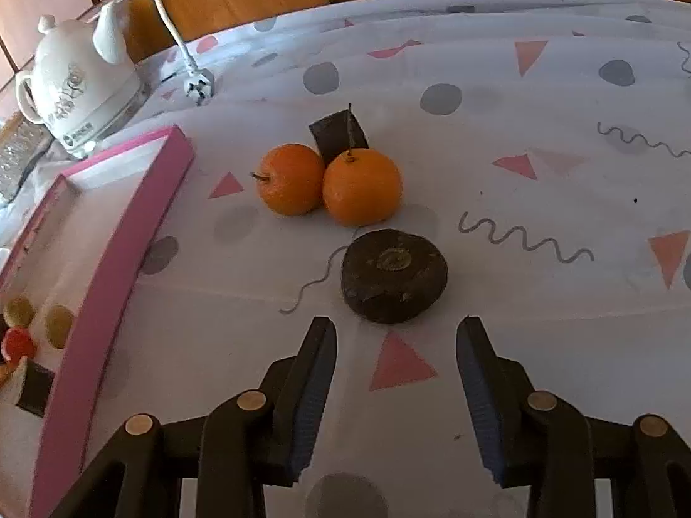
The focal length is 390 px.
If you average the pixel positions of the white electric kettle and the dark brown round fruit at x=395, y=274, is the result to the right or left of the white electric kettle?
right
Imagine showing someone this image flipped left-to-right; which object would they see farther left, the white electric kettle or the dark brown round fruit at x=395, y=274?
the dark brown round fruit
